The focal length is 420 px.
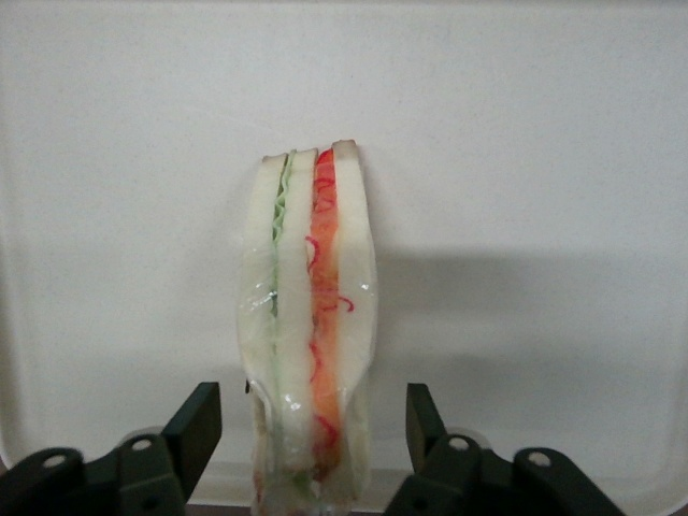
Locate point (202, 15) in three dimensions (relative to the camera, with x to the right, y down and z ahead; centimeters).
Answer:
(-6.6, -11.4, 19.0)

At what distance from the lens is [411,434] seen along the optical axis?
0.459 ft

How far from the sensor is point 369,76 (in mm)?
193

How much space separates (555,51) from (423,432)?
17.7 centimetres

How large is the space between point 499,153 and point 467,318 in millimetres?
83

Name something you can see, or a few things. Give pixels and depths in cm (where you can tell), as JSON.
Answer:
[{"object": "tray", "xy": [538, 161]}, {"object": "sandwich", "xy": [313, 324], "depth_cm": 14.2}]

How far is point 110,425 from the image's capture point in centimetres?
23.2

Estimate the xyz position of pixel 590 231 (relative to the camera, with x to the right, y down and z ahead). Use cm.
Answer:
(11.9, -1.6, 20.3)

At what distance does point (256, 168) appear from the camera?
0.202m

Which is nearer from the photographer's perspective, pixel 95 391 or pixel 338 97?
pixel 338 97

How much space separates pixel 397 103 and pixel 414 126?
0.52 inches

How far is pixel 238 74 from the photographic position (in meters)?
0.195

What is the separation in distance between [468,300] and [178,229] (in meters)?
0.151

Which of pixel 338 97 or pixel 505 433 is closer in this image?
pixel 338 97

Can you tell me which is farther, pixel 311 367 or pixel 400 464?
pixel 400 464

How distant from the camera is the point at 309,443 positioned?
13.3 centimetres

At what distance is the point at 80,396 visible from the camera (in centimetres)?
22.9

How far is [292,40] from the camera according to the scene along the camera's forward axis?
191mm
